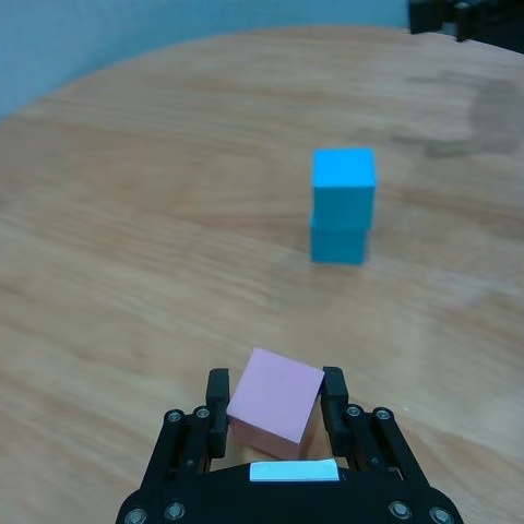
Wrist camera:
Which is at less depth: the light blue block at (344, 177) or the small matte pink cube at (273, 399)? Answer in JSON. -> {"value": "small matte pink cube"}
Actual length of the light blue block at (344, 177), please. Measure in cm. Answer in JSON. -> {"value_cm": 4.1}
How wide should I open the fingers to get around the light blue block at (344, 177) in cm? Answer in JSON. -> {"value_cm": 2.9}
teleop here, will the small matte pink cube at (273, 399) fit between the pads at 5 cm open? Answer in JSON. -> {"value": true}
